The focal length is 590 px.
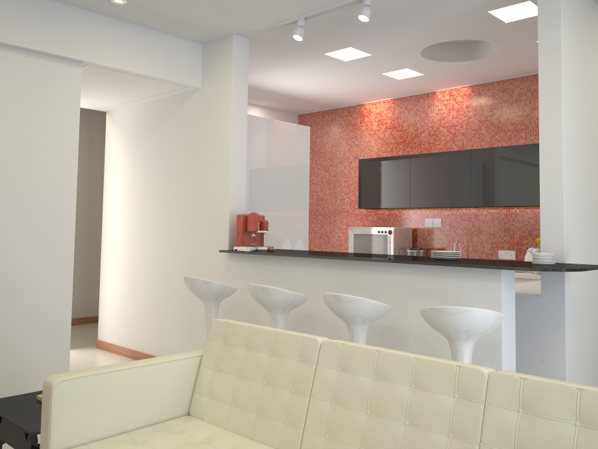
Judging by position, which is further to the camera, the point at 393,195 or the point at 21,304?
the point at 393,195

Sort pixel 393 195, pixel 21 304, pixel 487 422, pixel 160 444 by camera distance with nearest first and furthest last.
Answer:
1. pixel 487 422
2. pixel 160 444
3. pixel 21 304
4. pixel 393 195

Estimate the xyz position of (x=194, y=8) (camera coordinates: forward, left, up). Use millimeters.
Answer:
(4697, 853, 1766)

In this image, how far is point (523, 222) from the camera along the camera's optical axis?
6580 millimetres

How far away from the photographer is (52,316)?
471 centimetres

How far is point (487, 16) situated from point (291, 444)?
12.5ft

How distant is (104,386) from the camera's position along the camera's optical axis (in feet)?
8.98

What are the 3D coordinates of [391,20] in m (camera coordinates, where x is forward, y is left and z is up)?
(4.90, -0.79, 1.74)

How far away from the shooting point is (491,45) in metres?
5.84

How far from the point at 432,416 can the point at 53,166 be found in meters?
3.71

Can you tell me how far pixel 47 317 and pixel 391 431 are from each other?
3.36 metres

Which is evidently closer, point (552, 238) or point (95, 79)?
point (552, 238)

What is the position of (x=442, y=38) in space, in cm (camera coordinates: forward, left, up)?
(535, -133, 173)

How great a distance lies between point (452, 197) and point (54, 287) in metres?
4.36

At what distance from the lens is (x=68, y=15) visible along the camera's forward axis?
15.3ft

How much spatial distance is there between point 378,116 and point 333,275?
409 cm

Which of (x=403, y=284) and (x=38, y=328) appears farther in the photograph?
(x=38, y=328)

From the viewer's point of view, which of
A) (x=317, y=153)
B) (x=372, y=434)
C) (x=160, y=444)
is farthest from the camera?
(x=317, y=153)

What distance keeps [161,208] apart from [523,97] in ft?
13.8

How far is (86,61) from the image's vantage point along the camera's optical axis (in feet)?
15.7

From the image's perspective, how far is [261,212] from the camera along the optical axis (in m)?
5.81

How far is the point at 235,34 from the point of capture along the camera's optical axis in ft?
17.4

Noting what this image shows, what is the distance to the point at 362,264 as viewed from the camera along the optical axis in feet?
13.9
